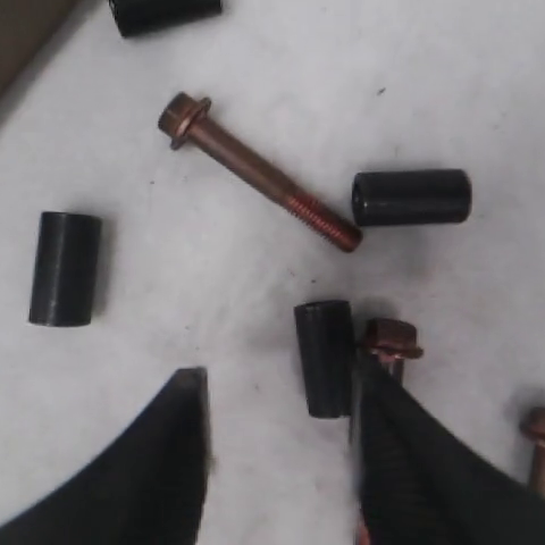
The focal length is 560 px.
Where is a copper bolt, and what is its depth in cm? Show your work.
Location: (185, 119)
Opposite edges: (169, 105), (313, 230)
Size in pixels = sqrt((313 - 169)^2 + (230 - 105)^2) = 191 px
Actual size: about 5.8 cm
Distance from the camera = focal length * actual size / size in pixels = 560 * 5.8 / 191 = 17.0 cm
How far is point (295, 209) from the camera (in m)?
0.172
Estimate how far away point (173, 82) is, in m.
0.178
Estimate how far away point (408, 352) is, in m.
0.164
